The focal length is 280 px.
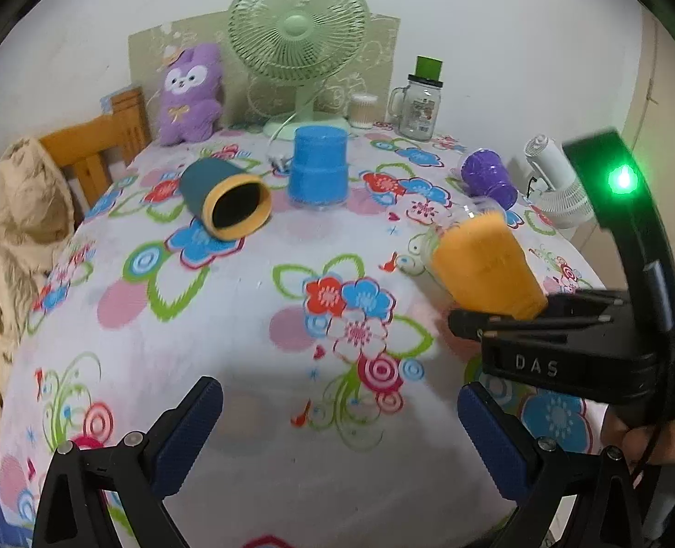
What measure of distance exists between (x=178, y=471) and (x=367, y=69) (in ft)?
2.360

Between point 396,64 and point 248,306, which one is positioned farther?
point 396,64

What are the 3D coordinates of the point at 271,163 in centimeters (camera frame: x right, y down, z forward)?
(-9.5, -16.2, 38.4)

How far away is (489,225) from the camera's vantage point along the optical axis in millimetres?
165

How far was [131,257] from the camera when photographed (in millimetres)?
230

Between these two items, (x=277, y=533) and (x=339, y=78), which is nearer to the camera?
(x=277, y=533)

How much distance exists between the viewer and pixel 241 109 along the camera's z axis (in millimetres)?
540

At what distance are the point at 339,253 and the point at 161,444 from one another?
209 millimetres

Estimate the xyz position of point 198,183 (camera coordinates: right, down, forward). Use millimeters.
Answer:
(-131, -88, 238)

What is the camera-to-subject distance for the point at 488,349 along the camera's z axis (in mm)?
110

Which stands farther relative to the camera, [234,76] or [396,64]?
[396,64]

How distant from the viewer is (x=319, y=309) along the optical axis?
0.670ft

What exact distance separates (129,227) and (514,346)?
0.370 metres

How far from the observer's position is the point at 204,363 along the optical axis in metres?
0.164

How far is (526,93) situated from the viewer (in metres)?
0.578

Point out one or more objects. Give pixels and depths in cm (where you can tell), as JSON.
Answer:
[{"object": "orange cup", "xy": [487, 267], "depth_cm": 15.8}, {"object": "green lid", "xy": [429, 68], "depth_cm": 43.1}, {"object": "cotton swab tub", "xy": [364, 110], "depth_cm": 53.0}, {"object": "blue cup", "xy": [319, 166], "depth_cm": 26.5}, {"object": "purple cup", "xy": [489, 177], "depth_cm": 32.0}, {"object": "green desk fan", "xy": [298, 46]}]

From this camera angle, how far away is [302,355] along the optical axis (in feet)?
0.578

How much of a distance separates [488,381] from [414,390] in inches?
2.30
